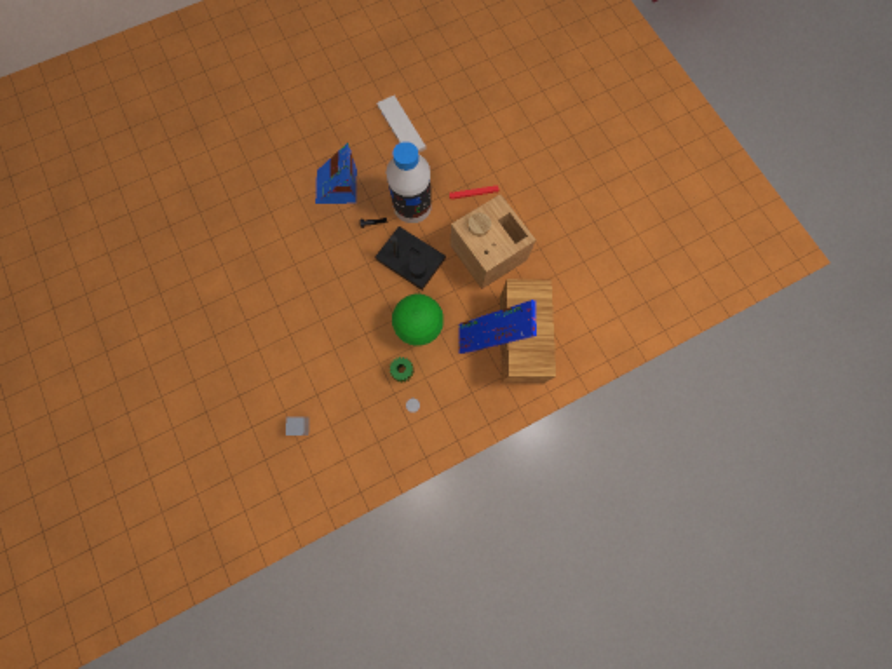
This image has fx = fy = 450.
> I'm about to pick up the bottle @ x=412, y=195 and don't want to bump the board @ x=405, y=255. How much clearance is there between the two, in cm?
1.4cm
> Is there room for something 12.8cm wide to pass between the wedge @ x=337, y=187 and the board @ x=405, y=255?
no
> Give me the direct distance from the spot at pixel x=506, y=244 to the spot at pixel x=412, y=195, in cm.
13.5cm
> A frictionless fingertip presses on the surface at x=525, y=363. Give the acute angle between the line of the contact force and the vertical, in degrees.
0°
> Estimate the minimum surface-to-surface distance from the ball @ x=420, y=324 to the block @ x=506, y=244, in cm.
6.7cm
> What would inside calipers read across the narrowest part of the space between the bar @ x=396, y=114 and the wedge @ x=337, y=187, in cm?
7.6cm
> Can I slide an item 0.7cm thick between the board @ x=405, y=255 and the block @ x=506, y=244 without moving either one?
yes
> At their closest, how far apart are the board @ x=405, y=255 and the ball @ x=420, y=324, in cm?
2.2cm
